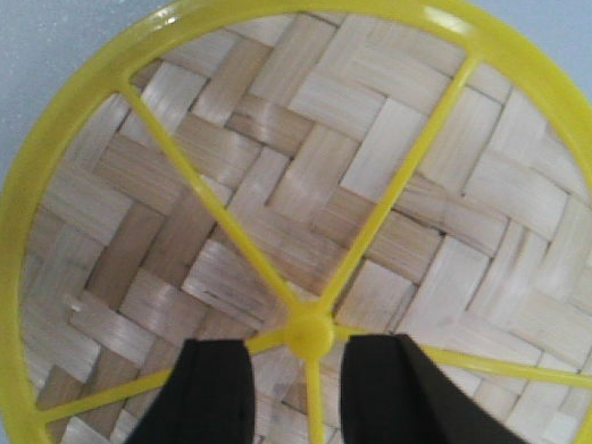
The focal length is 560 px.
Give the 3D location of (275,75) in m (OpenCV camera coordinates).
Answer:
(-0.006, -0.046, 0.176)

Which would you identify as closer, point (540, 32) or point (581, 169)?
point (581, 169)

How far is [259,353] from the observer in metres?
0.166

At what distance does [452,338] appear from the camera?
0.169 meters

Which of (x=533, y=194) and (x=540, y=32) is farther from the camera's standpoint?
(x=540, y=32)

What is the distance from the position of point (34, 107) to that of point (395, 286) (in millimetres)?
143

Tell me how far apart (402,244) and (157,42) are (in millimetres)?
101

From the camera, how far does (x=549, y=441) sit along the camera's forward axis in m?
0.183

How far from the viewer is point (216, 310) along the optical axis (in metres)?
0.167

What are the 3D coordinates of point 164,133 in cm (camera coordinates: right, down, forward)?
(-4.1, -2.8, 17.4)

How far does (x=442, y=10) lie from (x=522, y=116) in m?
0.042

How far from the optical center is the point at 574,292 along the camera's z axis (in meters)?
0.179

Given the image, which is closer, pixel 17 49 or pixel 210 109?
pixel 210 109

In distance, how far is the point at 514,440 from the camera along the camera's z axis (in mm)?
78

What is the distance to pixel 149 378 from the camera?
173mm

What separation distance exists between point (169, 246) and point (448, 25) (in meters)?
0.112

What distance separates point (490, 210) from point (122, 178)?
114 mm

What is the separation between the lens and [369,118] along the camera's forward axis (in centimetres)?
17.2

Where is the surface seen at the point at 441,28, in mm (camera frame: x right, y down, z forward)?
(46, -61, 179)

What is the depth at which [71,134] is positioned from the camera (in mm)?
181

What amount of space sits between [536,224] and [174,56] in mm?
125
